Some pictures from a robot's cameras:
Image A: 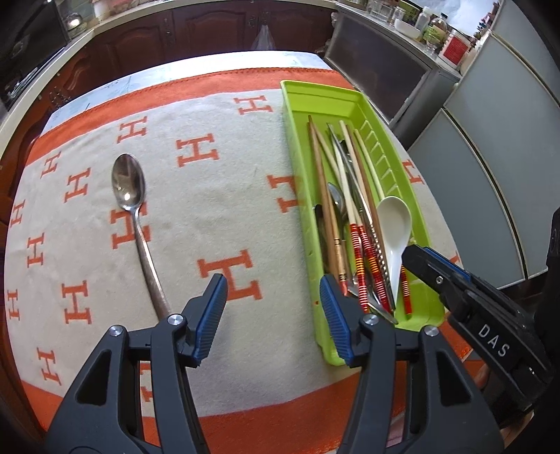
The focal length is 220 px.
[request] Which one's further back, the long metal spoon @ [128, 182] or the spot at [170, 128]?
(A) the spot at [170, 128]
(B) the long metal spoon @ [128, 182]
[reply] A
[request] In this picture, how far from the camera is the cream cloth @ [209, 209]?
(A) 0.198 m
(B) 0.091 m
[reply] A
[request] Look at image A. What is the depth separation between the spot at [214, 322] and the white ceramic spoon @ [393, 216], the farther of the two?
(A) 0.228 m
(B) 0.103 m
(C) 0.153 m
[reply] B
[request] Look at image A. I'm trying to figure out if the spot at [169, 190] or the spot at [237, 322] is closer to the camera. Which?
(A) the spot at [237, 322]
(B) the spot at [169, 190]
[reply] A
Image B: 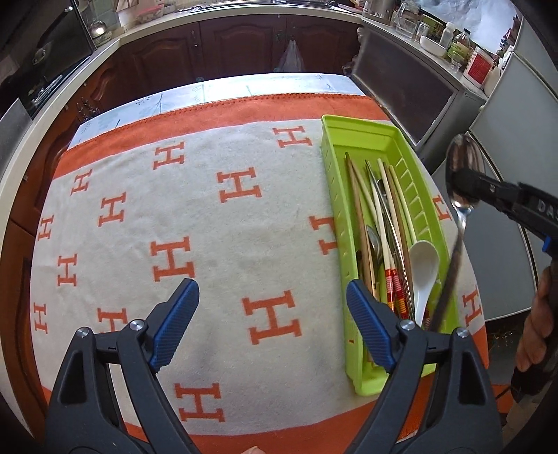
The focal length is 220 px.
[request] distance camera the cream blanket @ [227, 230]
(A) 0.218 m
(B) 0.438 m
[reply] A
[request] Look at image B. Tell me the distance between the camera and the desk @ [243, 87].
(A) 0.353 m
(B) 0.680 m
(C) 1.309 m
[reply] A
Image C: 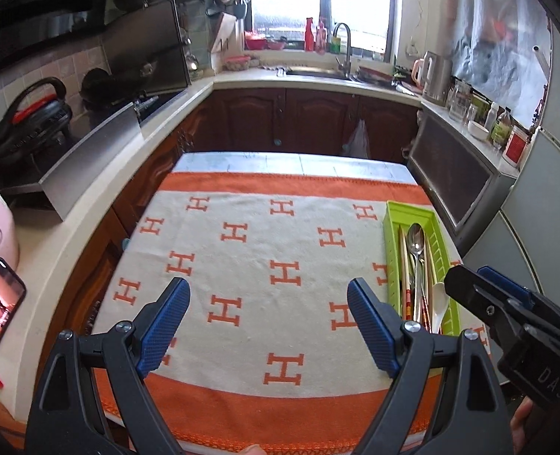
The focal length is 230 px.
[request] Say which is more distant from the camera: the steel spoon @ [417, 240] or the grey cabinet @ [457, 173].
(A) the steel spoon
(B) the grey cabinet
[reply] B
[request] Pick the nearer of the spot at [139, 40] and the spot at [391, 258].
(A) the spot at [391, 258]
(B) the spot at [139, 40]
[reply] A
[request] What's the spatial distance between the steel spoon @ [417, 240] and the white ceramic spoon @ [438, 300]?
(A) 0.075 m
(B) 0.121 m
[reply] B
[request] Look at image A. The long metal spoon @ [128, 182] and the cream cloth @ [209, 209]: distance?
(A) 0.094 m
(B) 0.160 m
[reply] A
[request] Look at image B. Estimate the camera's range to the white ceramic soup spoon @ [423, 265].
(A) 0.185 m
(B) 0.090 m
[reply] A
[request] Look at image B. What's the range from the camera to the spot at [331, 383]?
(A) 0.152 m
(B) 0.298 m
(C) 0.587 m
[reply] A
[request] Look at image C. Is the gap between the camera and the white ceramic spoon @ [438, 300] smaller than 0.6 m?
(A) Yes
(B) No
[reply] A
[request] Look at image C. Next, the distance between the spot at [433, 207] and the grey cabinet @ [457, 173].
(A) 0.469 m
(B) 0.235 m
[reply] A
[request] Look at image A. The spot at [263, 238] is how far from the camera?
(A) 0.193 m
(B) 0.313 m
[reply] A
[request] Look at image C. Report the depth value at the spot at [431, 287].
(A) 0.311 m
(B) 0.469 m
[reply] A
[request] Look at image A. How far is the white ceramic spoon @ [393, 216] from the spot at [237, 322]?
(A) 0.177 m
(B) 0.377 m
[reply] A
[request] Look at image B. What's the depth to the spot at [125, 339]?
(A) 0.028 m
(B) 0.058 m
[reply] B
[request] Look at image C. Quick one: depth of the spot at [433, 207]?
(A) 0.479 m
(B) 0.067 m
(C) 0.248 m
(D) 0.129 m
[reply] A
